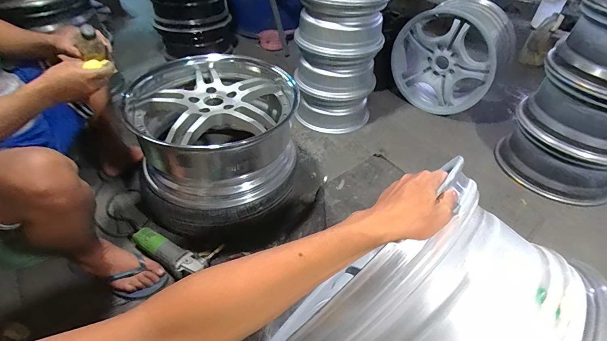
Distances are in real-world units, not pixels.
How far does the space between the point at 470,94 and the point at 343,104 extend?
57.3cm

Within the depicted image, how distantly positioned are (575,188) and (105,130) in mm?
1713

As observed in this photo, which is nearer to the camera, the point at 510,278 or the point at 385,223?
the point at 385,223

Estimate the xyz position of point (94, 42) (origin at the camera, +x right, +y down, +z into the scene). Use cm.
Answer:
(-52.5, -32.1, 80.8)

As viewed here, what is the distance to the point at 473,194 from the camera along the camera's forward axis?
44.1 cm

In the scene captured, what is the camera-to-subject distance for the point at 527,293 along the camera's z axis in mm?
380

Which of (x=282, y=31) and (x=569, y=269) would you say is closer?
(x=569, y=269)

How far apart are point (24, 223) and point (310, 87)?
1080 mm

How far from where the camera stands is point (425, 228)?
0.333 meters

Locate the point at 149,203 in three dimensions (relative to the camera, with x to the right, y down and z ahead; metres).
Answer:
(-0.478, 0.101, 1.003)

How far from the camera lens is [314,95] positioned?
1.372 meters

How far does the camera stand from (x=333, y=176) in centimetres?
122.9

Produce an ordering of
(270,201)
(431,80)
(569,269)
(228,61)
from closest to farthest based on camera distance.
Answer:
(569,269)
(270,201)
(228,61)
(431,80)

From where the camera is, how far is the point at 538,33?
186.3 centimetres

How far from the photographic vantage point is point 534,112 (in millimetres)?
1185

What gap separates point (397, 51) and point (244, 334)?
1.558 metres

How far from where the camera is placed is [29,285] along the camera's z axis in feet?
3.155

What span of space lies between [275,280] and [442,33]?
1.439m

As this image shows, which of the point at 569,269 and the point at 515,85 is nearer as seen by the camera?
the point at 569,269

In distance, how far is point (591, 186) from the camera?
3.700 feet

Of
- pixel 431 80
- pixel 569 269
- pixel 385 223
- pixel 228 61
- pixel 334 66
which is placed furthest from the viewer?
pixel 431 80

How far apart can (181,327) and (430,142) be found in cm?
136.5

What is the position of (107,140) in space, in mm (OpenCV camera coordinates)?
(-751, -114, 1234)
